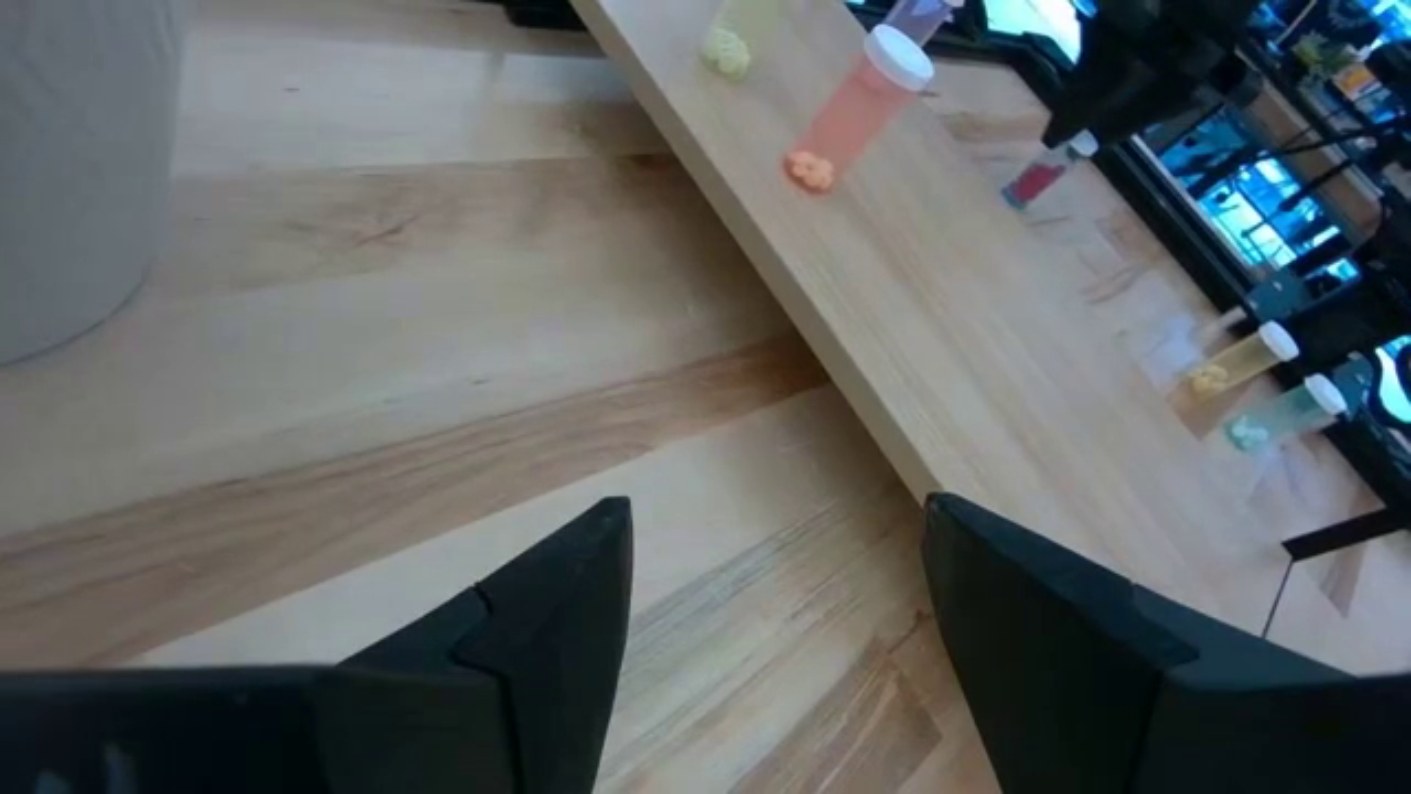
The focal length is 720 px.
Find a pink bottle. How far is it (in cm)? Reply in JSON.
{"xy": [894, 69], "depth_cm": 25.0}
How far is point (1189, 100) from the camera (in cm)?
42.8
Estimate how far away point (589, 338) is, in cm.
25.7
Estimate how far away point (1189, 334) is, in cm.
54.9
